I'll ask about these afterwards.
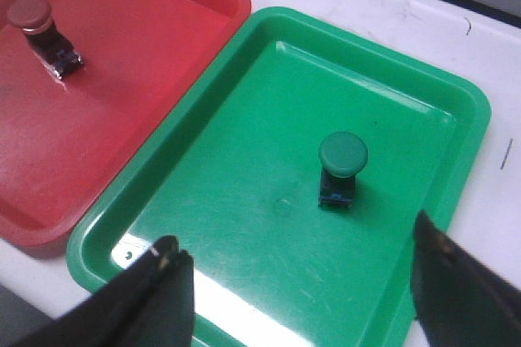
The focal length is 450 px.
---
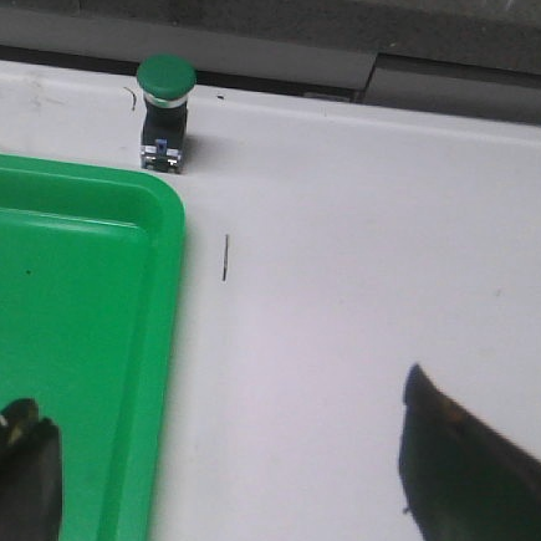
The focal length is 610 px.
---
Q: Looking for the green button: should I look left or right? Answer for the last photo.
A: left
